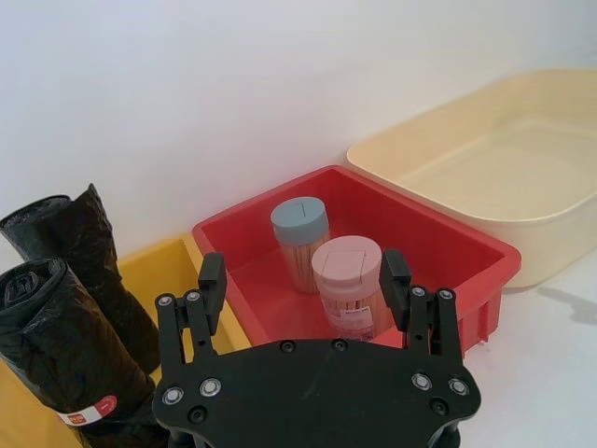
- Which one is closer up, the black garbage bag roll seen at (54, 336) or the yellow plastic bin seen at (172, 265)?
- Of the yellow plastic bin seen at (172, 265) and the black garbage bag roll seen at (54, 336), the one nearer the lens is the black garbage bag roll.
